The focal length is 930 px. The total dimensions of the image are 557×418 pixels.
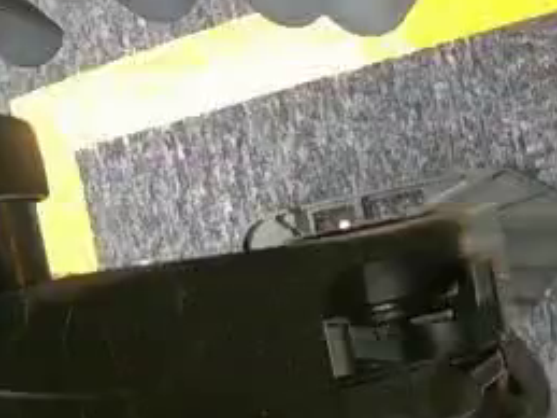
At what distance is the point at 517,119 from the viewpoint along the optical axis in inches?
24.62

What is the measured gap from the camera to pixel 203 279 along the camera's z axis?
19.4 centimetres

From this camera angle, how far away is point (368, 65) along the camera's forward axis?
26.16 inches

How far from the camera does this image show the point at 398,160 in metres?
0.661

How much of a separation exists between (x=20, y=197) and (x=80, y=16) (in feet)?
2.021

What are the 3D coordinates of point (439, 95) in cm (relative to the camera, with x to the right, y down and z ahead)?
(10.6, -7.5, 64.5)

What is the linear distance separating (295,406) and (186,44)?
0.554 meters

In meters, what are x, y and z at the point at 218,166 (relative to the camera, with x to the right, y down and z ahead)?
(-0.049, -0.032, 0.725)

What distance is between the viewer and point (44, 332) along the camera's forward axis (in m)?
0.168

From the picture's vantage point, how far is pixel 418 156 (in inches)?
25.75

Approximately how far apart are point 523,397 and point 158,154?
0.525 meters

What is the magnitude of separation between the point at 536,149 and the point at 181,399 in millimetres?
480

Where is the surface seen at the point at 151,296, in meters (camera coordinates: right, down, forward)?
(-0.026, 0.018, 0.185)

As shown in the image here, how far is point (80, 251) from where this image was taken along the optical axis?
2.597ft

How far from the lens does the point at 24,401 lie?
16.3 centimetres

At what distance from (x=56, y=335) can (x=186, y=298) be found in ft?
0.102

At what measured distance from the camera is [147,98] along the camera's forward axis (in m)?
0.748
